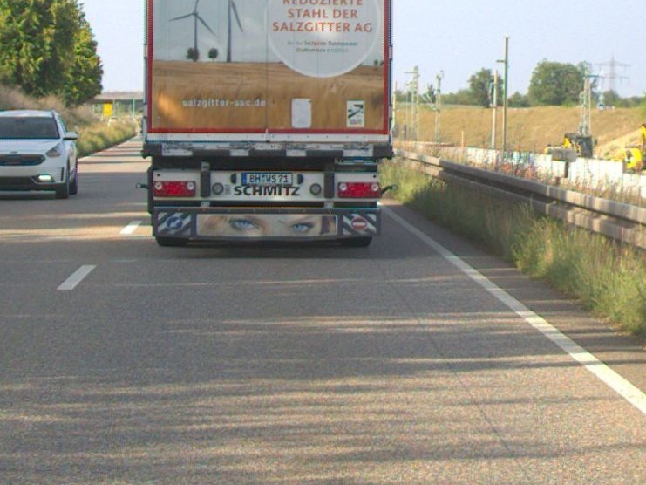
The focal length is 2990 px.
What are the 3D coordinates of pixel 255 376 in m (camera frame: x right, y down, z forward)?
(-0.39, 0.77, 17.30)

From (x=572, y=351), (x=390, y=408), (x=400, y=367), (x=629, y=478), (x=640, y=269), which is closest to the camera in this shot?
(x=629, y=478)

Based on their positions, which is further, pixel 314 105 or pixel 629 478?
pixel 314 105

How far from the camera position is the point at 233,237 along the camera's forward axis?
97.4 ft

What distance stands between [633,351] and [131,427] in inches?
216

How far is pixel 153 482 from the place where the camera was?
487 inches

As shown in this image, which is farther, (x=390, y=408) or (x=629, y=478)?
(x=390, y=408)

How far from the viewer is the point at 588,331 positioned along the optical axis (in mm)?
20957

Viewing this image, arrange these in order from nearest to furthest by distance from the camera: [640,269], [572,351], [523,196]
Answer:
1. [572,351]
2. [640,269]
3. [523,196]

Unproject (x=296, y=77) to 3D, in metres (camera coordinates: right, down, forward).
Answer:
(-0.26, -1.62, 29.43)

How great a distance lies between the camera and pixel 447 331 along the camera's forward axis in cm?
2098

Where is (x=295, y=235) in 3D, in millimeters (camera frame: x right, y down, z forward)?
(-268, -68, 29664)

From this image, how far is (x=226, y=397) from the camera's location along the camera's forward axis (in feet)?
52.9

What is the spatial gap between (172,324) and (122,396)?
5.40 metres

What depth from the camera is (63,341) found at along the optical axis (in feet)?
64.3

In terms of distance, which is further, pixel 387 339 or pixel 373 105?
pixel 373 105

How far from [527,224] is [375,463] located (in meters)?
19.4

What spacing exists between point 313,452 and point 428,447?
0.56 m

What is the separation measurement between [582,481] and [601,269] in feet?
36.8

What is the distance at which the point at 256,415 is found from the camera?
15155mm

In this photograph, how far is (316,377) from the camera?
17.3m

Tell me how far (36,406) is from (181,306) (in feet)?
26.5

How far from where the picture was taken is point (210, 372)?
17548mm
